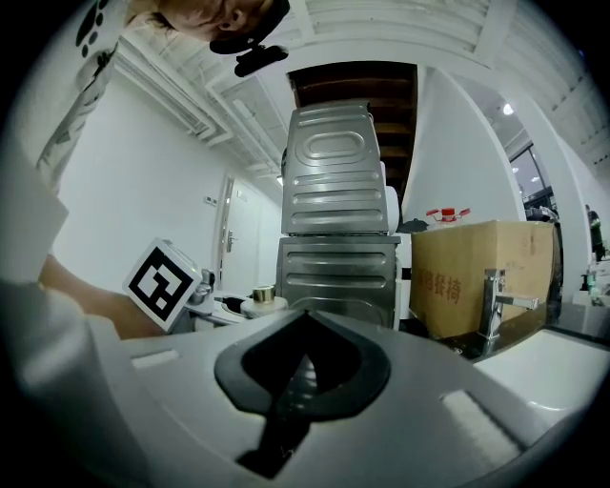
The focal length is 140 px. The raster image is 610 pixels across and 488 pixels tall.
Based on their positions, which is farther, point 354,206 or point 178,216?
point 178,216

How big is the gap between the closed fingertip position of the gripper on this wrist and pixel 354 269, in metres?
0.406

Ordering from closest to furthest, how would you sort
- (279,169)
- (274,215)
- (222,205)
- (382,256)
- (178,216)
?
(382,256) < (178,216) < (222,205) < (279,169) < (274,215)

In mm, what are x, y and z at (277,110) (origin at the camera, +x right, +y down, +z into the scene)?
(-271, -1219, 1034)

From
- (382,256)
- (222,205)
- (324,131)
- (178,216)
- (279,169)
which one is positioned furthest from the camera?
(279,169)

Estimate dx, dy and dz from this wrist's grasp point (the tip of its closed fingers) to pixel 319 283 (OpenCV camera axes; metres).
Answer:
(0.051, 0.091, 0.392)

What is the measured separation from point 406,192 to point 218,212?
2.198 metres

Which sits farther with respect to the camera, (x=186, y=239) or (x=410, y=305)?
(x=186, y=239)

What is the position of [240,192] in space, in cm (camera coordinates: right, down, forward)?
(-91.0, -69.5, 181.2)

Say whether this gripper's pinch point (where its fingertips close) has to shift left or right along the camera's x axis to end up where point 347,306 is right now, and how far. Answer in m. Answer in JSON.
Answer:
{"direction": "right", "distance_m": 0.145}

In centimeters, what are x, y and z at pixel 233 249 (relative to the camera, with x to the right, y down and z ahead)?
(-94.0, 8.1, 173.5)

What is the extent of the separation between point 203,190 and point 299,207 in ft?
4.559

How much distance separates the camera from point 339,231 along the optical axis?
498 mm

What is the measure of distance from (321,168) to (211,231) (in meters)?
1.451

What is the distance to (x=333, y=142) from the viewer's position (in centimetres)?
53.6

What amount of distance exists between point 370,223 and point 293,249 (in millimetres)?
292

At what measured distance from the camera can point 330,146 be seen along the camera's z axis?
0.538 m

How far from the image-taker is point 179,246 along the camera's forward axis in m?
1.085

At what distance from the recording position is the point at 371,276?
1.504 ft

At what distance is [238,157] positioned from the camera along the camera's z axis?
5.634 ft

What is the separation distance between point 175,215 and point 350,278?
1503mm

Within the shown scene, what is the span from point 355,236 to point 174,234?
4.830ft

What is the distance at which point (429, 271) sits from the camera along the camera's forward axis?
46.4 cm

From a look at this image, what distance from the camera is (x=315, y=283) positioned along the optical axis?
0.503 metres

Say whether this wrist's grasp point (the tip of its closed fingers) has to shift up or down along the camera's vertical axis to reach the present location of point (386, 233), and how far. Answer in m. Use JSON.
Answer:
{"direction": "up", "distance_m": 0.087}

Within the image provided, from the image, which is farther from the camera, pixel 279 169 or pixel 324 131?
pixel 279 169

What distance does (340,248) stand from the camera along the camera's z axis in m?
0.493
